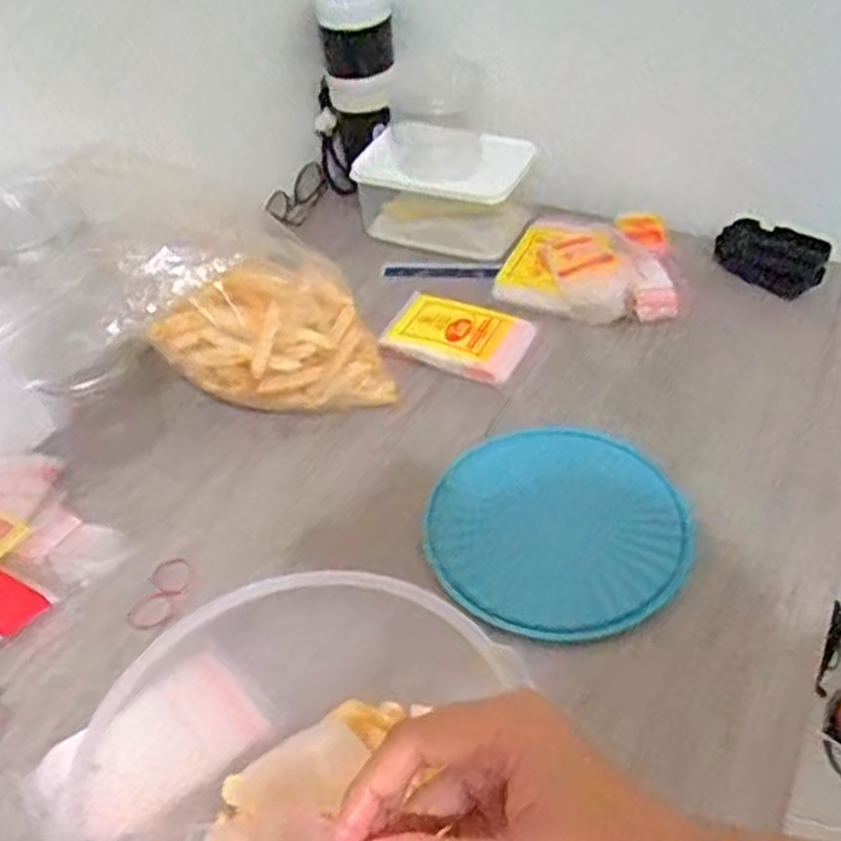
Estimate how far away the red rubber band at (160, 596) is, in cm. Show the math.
Endpoints: (184, 558), (139, 631)
Actual size: about 6.9 cm
Size in the image = sqrt((184 - 139)^2 + (631 - 558)^2) = 86 px
Focal length: about 850 px
Distance = focal length * actual size / size in the image = 850 * 6.9 / 86 = 68.2 cm
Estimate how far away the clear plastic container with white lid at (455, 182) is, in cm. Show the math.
Endpoints: (349, 175), (524, 204)
Actual size: about 20.6 cm
Size in the image = sqrt((524 - 349)^2 + (204 - 175)^2) = 177 px
Distance = focal length * actual size / size in the image = 850 * 20.6 / 177 = 98.9 cm
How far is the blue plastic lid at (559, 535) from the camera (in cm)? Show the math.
Endpoints: (422, 535), (696, 535)
Actual size: about 21.7 cm
Size in the image = 696 - 422 = 274 px
Distance = focal length * actual size / size in the image = 850 * 21.7 / 274 = 67.3 cm
